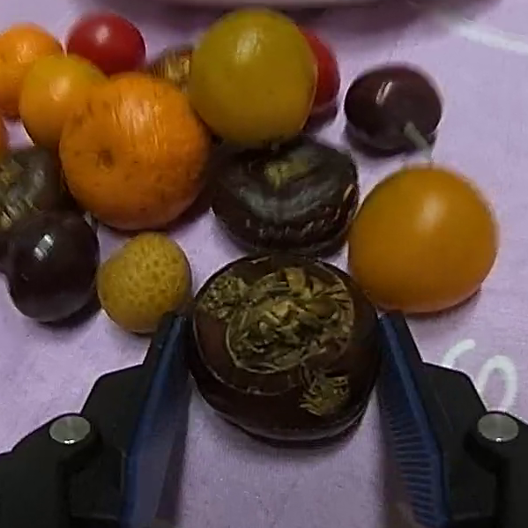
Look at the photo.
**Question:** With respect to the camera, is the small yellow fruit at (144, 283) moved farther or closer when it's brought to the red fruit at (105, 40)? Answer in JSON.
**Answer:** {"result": "farther"}

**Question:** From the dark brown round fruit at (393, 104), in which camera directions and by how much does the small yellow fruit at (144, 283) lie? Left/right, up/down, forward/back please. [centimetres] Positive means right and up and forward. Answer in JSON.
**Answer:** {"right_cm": -6.8, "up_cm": -4.9, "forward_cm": -3.2}

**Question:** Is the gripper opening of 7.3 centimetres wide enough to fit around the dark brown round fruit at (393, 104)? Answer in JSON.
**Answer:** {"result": true}

